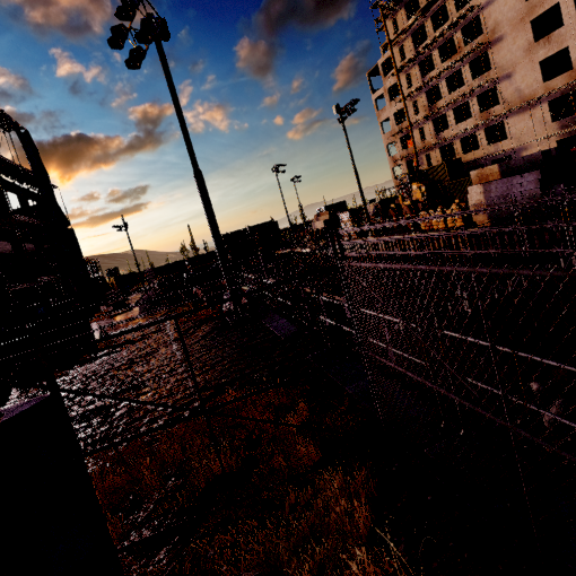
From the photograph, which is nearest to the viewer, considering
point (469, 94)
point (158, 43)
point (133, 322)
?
point (158, 43)

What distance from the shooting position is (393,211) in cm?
3055

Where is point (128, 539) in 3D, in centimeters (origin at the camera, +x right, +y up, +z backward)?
(-173, -268, -412)

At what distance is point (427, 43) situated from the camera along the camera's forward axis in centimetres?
4380

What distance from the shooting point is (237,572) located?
357 centimetres

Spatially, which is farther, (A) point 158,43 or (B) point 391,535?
(A) point 158,43

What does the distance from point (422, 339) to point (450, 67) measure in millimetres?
52549

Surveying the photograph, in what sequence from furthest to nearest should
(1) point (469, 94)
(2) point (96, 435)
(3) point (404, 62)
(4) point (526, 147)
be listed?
1. (3) point (404, 62)
2. (1) point (469, 94)
3. (4) point (526, 147)
4. (2) point (96, 435)

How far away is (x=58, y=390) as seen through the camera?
93.2 inches

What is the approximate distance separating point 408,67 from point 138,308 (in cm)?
4975

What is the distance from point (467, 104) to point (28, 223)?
53.4 metres

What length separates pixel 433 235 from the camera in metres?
2.65

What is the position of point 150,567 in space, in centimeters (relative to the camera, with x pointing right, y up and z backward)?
(-140, -280, -390)

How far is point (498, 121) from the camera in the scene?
40.8 meters

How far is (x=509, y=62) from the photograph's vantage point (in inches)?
1463

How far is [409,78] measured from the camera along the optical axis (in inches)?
1996

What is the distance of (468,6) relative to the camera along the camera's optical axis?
3899cm

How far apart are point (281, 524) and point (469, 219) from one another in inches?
839

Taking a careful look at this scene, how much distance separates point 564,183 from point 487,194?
395cm

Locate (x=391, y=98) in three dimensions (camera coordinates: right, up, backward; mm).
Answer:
(18189, 33625, -61332)

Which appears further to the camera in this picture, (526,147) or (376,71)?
(376,71)

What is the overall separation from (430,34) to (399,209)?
31784 mm

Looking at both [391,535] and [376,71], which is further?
[376,71]
